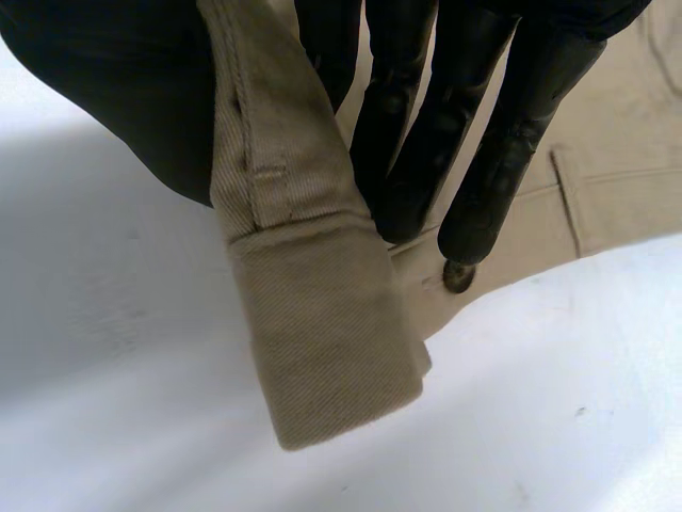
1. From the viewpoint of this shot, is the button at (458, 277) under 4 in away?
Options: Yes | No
No
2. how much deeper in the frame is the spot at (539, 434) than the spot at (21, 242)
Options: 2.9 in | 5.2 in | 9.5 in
2.9 in
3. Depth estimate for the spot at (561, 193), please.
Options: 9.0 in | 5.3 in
9.0 in
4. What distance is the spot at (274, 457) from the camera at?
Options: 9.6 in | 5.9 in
5.9 in
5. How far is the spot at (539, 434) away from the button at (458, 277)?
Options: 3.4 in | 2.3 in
3.4 in
